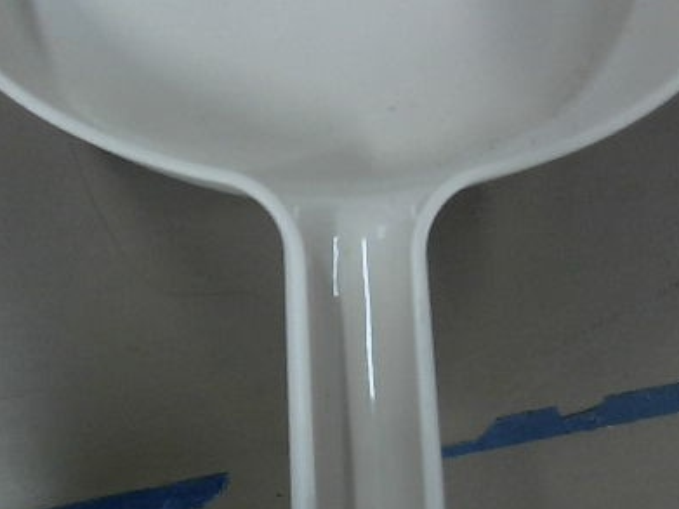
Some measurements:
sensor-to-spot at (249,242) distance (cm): 25.9
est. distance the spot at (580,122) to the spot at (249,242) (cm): 10.6
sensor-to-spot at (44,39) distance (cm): 24.9
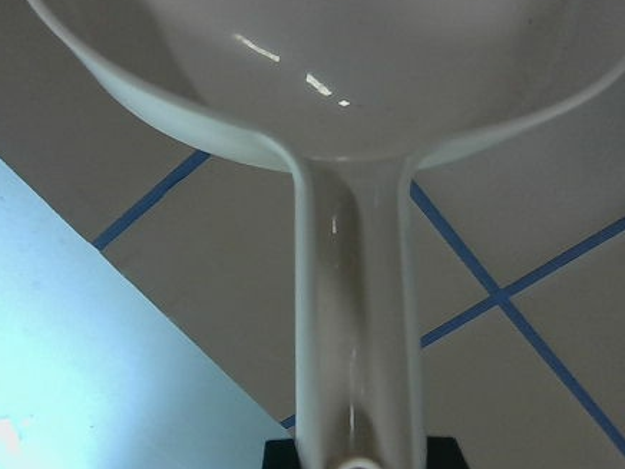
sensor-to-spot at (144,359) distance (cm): 158.7
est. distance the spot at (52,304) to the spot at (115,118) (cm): 116.8
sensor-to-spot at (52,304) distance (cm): 153.9
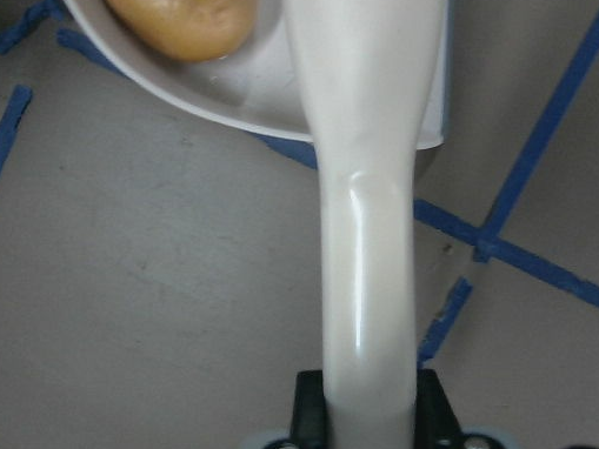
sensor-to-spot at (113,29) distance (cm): 24.6
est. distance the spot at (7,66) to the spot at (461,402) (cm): 30.1
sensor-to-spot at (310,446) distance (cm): 11.8
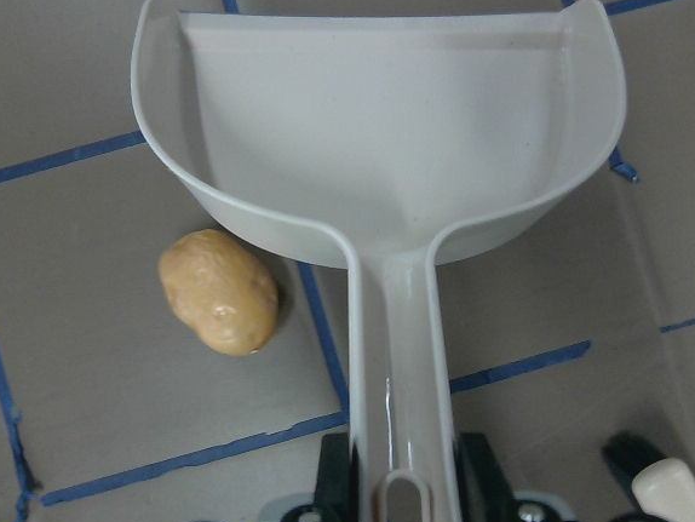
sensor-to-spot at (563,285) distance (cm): 41.1
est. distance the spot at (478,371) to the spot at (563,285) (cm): 8.9
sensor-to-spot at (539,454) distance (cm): 40.4
